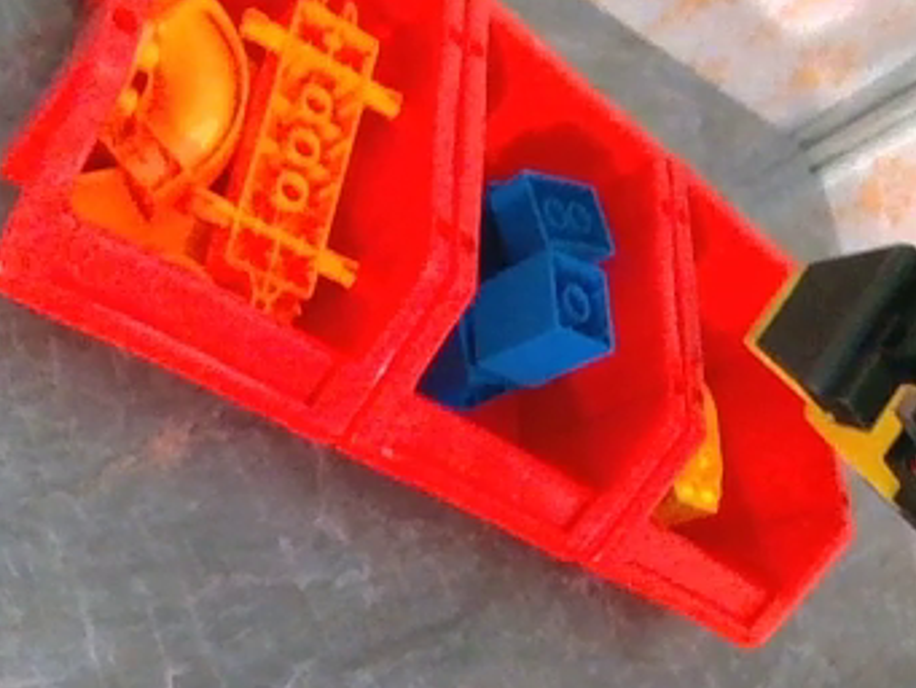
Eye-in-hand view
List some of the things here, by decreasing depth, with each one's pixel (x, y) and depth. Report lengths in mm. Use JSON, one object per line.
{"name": "blue toy brick", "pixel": [530, 213], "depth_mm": 408}
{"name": "blue toy brick", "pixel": [455, 380], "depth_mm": 394}
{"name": "blue toy brick", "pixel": [546, 315], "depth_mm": 362}
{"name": "orange toy brick", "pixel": [108, 200], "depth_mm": 326}

